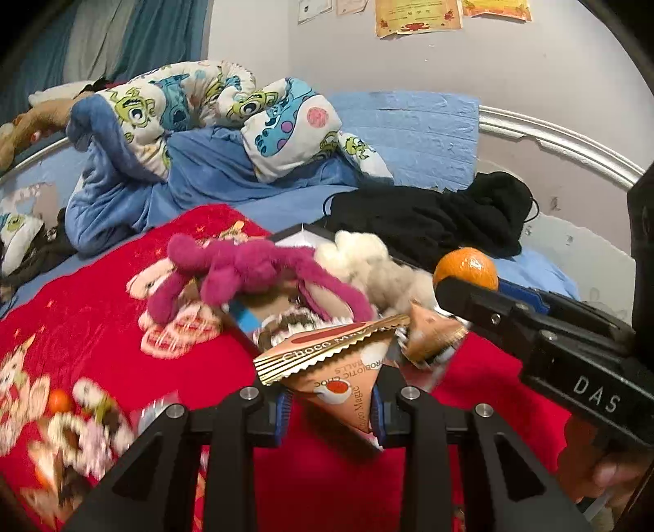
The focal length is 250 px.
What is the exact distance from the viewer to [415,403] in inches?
2.80

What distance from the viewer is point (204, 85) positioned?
2.304 feet

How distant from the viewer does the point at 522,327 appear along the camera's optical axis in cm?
7.6

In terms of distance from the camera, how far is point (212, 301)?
0.760 ft

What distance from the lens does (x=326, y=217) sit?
1.764 ft

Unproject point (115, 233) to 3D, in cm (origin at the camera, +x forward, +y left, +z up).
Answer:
(54.5, 64.2, 14.0)

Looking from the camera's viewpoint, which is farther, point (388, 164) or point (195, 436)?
point (388, 164)

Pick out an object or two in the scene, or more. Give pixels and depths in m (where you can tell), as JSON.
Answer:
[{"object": "small orange", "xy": [58, 400]}, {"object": "magenta plush", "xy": [254, 270], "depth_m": 0.262}, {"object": "cream plush", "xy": [368, 262], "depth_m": 0.282}, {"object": "triangular Choco Magic snack packet", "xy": [335, 364], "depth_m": 0.083}]

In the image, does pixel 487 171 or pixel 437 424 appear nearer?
pixel 437 424

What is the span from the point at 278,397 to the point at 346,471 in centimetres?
13.2

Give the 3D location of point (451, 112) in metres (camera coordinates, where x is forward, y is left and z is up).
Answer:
(0.611, -0.406, 0.548)

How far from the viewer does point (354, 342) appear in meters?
0.085

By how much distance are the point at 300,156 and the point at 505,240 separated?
671mm

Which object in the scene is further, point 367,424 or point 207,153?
point 207,153

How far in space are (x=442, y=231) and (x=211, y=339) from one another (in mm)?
375

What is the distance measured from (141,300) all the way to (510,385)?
1.698 ft

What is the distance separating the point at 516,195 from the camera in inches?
17.37

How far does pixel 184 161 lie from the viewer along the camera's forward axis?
0.671 metres
